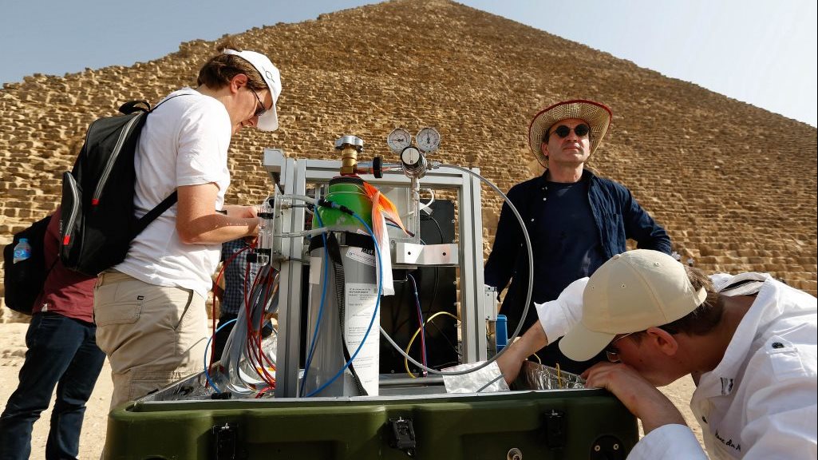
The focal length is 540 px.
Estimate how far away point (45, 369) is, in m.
1.990
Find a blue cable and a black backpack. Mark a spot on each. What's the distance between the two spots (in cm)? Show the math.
Blue cable: at (375, 303), depth ≈ 114.6 cm
Black backpack: at (104, 194), depth ≈ 137.0 cm
Offset in the image plane ≈ 74.6 cm
Depth offset = 137.0 - 114.6 = 22.4 cm
Total distance = sqrt(offset in the image plane^2 + depth offset^2) = sqrt(74.6^2 + 22.4^2) = 77.9 cm
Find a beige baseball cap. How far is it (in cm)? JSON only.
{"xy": [630, 299], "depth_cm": 111.7}
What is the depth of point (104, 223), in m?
1.352
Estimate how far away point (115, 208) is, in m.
1.367
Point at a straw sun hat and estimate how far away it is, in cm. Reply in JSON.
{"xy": [567, 112], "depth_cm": 236.6}
